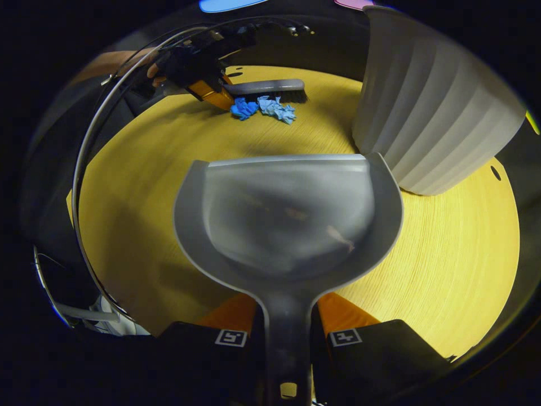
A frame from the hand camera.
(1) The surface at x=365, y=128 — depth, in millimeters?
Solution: 174 millimeters
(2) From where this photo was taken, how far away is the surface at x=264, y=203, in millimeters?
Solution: 168 millimeters
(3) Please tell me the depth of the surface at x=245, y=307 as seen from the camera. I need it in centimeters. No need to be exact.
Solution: 10 centimeters
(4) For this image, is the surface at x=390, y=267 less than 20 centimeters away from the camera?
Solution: yep
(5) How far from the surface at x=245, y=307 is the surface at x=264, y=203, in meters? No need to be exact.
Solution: 0.10 meters
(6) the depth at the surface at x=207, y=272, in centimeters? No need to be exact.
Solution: 11 centimeters
